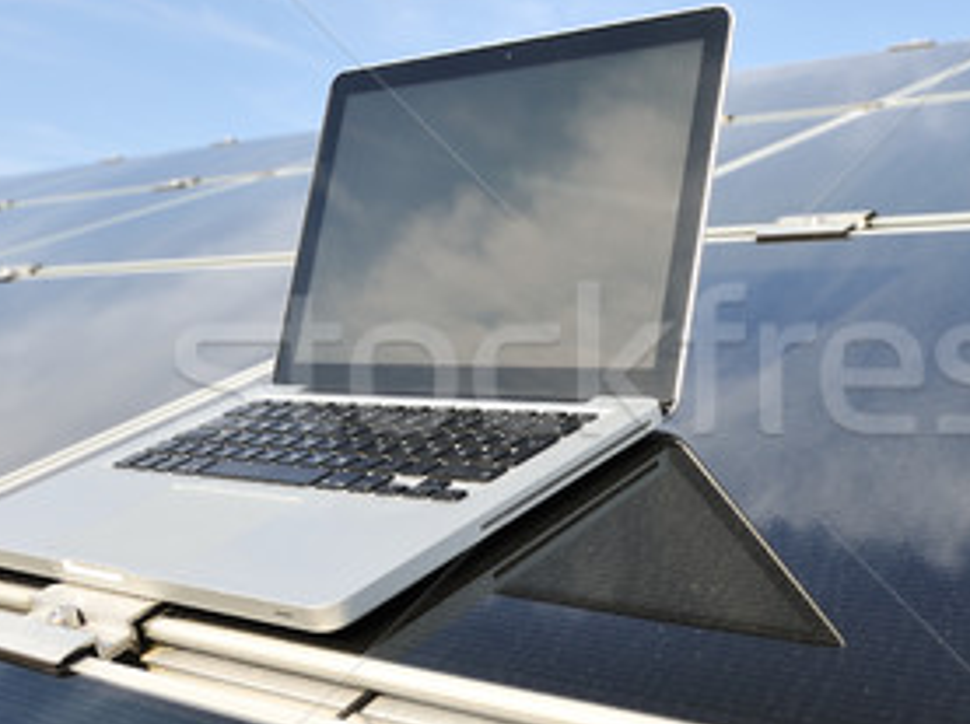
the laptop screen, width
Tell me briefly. Looks like 31.2cm.
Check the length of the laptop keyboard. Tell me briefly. Maybe 24.6cm.
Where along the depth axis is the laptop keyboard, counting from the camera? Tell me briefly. Somewhere near 64.2cm.
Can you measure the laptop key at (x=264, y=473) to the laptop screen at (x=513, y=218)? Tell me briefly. Around 22.7cm, point to point.
